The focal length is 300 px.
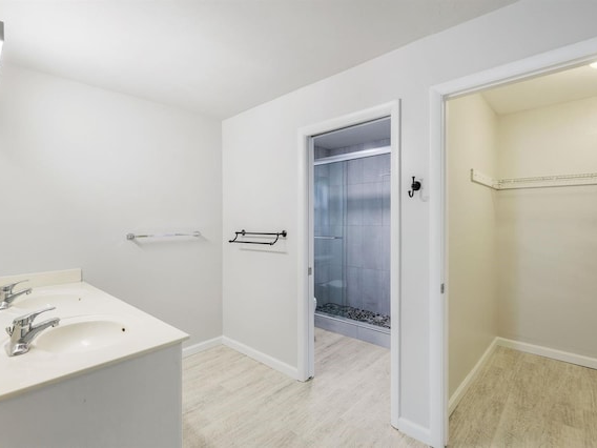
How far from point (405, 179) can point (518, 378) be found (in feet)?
6.96

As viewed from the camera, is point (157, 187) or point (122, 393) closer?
point (122, 393)

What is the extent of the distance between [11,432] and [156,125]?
245 centimetres

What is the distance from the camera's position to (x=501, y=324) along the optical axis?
3.15 meters

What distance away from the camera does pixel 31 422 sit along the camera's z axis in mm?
900

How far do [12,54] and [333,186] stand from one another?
3353 millimetres

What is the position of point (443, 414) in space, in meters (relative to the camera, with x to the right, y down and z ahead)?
(0.84, 1.11, 1.70)

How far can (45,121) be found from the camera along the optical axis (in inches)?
86.2

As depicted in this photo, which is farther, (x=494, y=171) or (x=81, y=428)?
(x=494, y=171)

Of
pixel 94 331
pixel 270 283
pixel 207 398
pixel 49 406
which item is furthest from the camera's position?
pixel 270 283

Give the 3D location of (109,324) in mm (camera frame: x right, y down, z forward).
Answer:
(-908, 484, 1456)

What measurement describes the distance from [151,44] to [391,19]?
1.43 meters

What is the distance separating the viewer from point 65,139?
89.8 inches

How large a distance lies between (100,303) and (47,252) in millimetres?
860

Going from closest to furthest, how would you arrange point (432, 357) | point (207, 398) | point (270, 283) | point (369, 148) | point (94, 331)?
point (94, 331), point (432, 357), point (207, 398), point (270, 283), point (369, 148)

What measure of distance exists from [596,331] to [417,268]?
88.6 inches

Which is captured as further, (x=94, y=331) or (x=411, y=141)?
(x=411, y=141)

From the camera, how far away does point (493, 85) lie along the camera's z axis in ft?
5.08

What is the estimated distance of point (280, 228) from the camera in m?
2.65

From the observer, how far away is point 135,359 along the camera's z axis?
110 cm

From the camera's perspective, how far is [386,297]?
3820 mm

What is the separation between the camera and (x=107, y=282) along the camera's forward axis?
2475 mm

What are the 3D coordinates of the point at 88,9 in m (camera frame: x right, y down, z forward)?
(-1.07, -1.10, 1.55)
